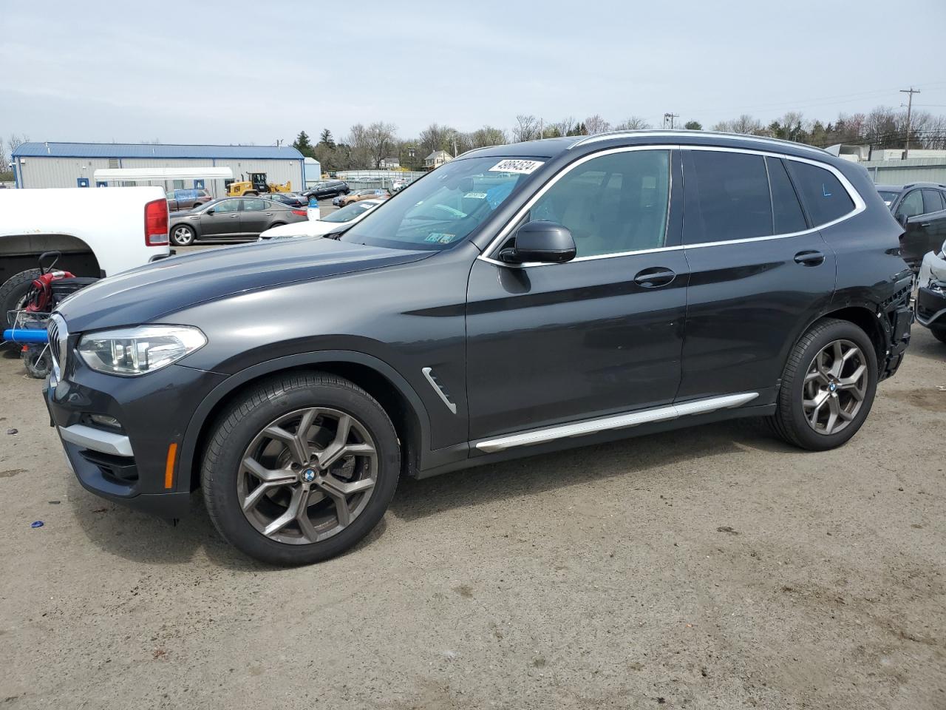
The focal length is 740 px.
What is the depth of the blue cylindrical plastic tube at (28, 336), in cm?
577.0
